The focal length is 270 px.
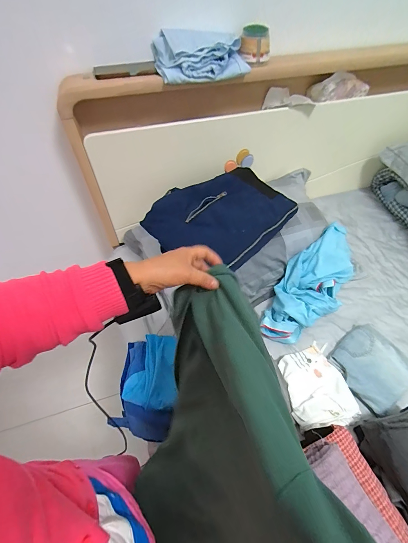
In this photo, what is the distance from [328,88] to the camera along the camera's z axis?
0.905m

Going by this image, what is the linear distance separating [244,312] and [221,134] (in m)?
0.673

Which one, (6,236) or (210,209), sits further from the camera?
(6,236)

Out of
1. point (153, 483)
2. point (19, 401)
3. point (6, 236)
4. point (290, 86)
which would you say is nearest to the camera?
point (153, 483)

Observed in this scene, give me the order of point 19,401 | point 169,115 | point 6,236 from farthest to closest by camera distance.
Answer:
point 19,401
point 6,236
point 169,115

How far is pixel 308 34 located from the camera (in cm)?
110.0

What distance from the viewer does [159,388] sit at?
652 millimetres

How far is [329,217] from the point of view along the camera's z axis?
44.03 inches

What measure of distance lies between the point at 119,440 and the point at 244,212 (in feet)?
3.371

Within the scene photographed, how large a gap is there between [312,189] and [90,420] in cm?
134.5

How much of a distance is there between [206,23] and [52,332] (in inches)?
40.82

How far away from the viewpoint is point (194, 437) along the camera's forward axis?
15.87 inches

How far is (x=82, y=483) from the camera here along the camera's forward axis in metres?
0.355

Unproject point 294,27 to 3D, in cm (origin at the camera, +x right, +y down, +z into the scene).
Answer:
(34.9, -93.1, 105.2)

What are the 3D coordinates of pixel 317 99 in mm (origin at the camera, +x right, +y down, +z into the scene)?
(385, -583, 927)

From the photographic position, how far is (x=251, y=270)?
0.826 m

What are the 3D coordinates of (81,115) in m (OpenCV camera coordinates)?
(-0.339, -0.431, 0.772)

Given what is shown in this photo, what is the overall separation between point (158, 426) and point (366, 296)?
75.6cm

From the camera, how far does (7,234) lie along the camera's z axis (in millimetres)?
1046

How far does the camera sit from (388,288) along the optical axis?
921 millimetres

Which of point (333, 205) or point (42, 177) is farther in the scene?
point (333, 205)

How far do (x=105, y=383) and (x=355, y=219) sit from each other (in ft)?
4.219

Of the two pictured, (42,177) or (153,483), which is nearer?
(153,483)
